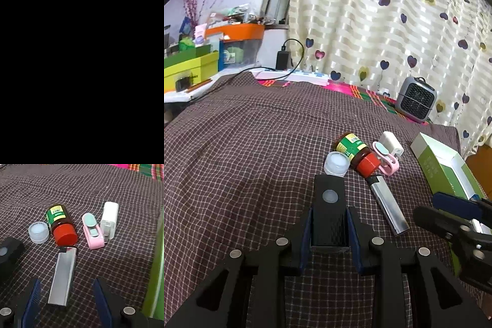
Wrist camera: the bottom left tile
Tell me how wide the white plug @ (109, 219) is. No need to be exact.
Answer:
2cm
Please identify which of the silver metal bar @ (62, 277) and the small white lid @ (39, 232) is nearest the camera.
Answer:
the silver metal bar
